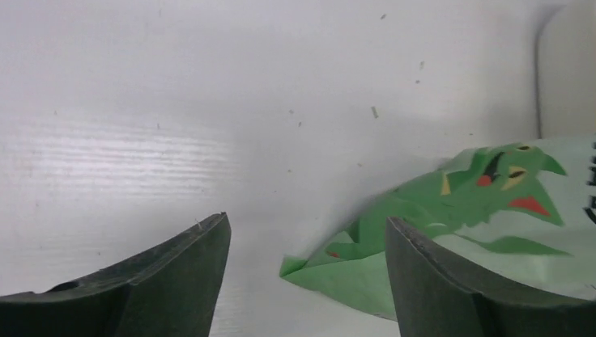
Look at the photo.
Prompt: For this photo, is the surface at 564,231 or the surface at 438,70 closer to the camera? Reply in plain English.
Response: It's the surface at 564,231.

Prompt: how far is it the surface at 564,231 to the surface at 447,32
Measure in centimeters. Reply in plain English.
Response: Best guess: 24.6 centimetres.

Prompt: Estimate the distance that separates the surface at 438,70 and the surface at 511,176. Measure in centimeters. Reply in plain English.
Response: Approximately 15.5 centimetres.

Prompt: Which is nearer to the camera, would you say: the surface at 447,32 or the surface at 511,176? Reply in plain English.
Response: Should be the surface at 511,176.

